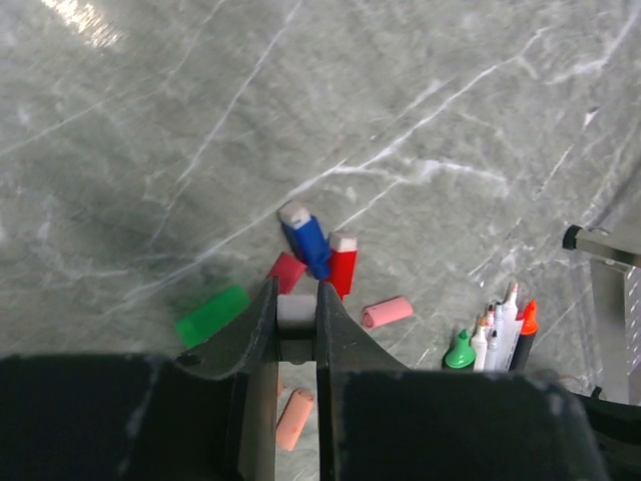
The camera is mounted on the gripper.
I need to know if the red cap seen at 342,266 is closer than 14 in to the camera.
Yes.
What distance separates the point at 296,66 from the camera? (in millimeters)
157 mm or so.
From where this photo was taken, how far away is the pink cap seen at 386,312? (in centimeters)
Roughly 22.7 cm.
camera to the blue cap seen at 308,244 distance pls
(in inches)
It's 6.8 in away.
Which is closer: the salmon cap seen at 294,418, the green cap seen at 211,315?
The green cap is nearer.
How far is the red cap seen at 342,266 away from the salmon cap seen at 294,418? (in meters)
About 0.090 m.
